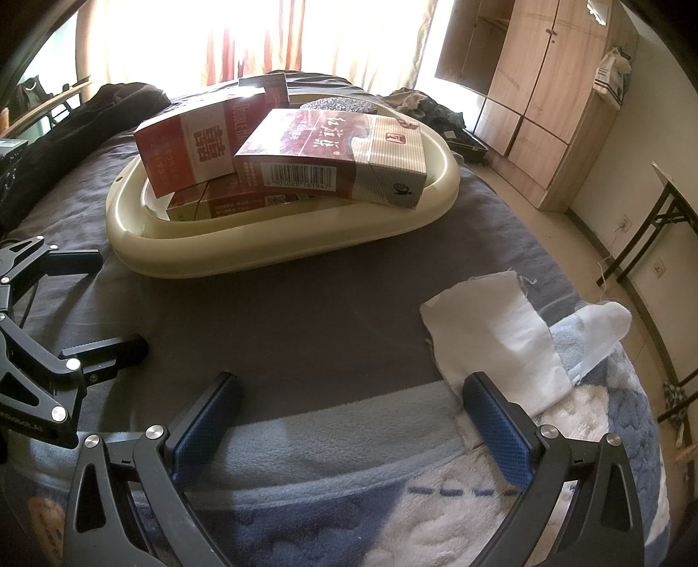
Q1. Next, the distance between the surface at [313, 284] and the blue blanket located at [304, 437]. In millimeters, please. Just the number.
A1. 77

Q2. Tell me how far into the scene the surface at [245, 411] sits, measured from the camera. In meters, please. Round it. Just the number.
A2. 0.10

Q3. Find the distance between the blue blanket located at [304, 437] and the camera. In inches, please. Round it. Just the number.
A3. 4

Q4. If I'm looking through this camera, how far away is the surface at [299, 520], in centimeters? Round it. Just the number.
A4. 7

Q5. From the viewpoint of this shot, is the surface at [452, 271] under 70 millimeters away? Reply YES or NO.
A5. NO

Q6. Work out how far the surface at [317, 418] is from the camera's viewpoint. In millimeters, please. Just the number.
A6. 99

